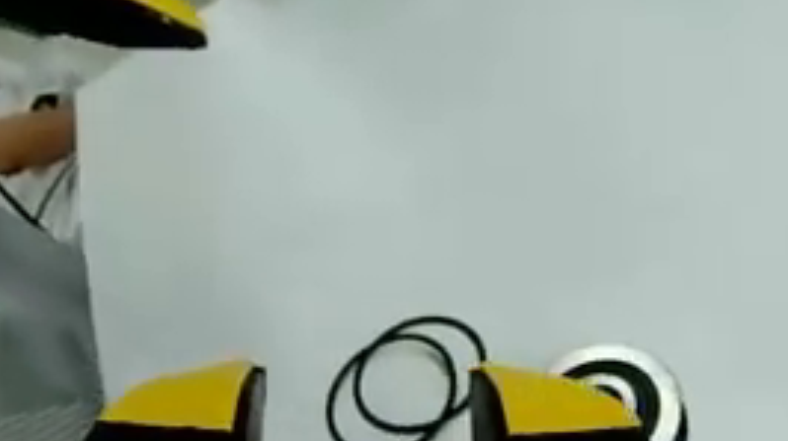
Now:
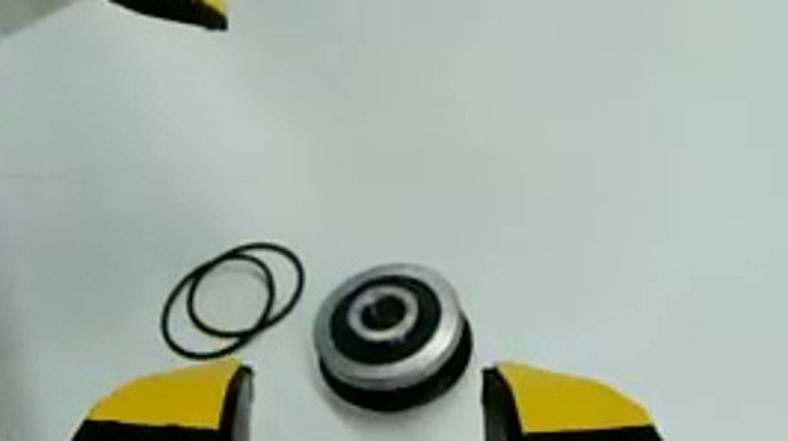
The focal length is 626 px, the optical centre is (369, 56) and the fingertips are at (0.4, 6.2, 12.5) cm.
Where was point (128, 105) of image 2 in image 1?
[222, 137]
